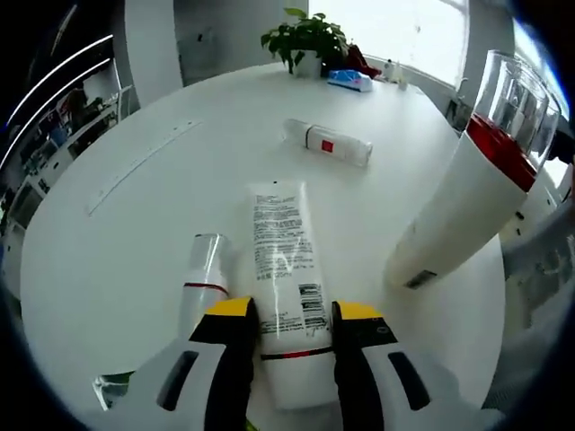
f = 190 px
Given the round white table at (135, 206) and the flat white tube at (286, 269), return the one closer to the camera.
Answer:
flat white tube
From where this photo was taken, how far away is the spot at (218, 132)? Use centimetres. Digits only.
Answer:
29
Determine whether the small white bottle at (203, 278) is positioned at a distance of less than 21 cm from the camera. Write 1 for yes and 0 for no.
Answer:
1
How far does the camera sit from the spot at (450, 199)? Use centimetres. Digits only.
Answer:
7
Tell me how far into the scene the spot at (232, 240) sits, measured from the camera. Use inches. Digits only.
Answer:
6
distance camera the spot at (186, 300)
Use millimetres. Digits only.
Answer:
96
